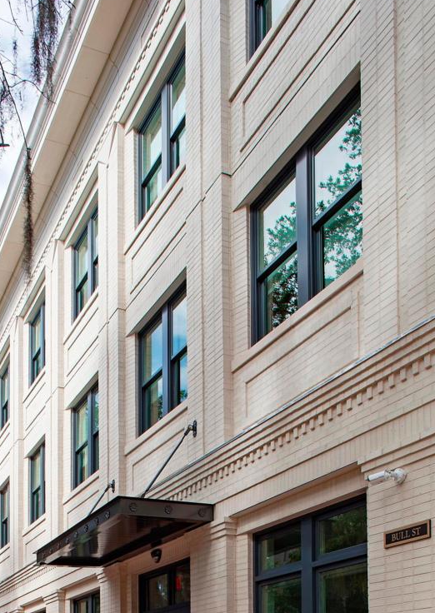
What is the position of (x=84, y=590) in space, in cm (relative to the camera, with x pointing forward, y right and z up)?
(1699, -250, -535)

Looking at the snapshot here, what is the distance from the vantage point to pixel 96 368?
57.0 ft

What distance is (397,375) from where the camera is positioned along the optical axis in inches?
311

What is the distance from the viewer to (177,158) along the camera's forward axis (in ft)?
47.7

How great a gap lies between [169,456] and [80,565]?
395 cm

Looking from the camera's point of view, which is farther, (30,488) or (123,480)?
(30,488)

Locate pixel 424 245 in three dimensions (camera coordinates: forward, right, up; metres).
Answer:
(7.75, 1.70, 0.50)

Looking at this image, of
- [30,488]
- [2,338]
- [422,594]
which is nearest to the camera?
[422,594]

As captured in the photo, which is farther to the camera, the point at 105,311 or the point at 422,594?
the point at 105,311

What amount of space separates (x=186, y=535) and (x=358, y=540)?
4.05m

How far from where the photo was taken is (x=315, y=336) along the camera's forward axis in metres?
9.47

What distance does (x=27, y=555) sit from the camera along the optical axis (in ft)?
74.4

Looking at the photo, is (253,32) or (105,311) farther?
(105,311)

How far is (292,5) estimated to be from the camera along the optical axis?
35.0ft

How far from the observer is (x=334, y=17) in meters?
9.76

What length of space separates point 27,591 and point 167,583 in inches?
377

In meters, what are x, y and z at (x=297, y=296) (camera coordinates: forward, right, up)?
(10.17, 0.87, 0.11)

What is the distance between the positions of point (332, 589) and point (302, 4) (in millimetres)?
6309

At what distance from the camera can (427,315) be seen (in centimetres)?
757

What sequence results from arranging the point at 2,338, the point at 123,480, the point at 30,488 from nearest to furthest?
the point at 123,480 → the point at 30,488 → the point at 2,338

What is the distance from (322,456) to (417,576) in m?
1.86

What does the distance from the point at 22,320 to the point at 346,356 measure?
17.2 metres

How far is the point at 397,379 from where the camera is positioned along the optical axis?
25.9 feet
